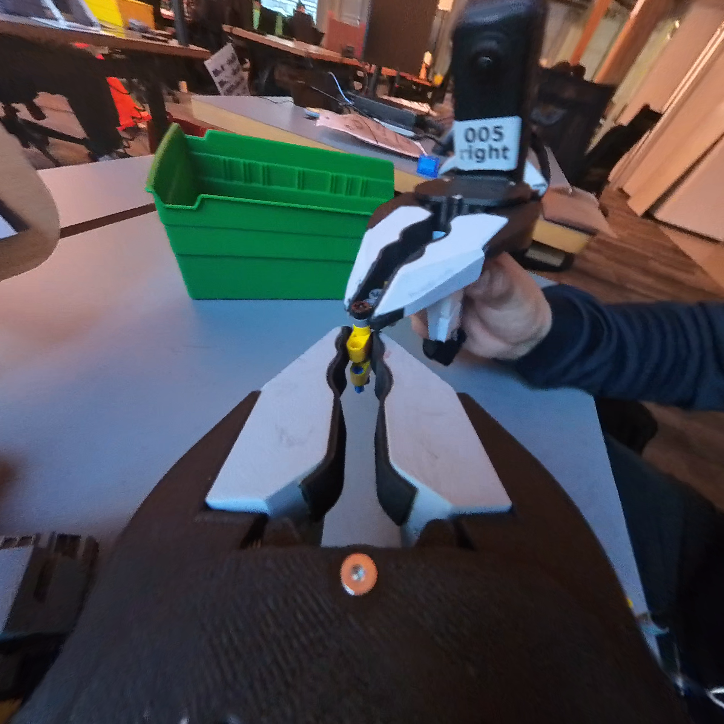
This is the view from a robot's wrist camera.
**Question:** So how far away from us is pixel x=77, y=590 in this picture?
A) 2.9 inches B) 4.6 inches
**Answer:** B)

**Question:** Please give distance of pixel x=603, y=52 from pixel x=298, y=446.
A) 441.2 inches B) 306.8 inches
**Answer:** B)

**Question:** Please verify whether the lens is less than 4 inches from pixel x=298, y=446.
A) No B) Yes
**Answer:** B)

